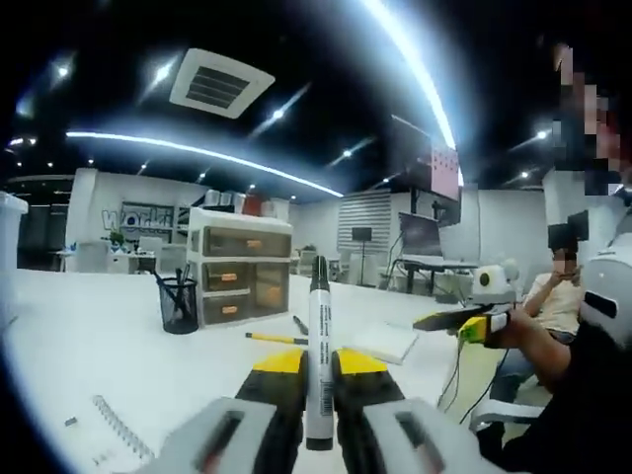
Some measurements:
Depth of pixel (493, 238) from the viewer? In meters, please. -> 3.335 meters
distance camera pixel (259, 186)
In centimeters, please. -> 542.3 centimeters
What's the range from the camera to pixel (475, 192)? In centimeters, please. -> 361.2 centimeters
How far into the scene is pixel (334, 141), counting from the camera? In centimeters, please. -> 322.6 centimeters
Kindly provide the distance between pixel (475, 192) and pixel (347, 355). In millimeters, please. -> 5143 millimeters
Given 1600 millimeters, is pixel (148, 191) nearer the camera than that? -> no
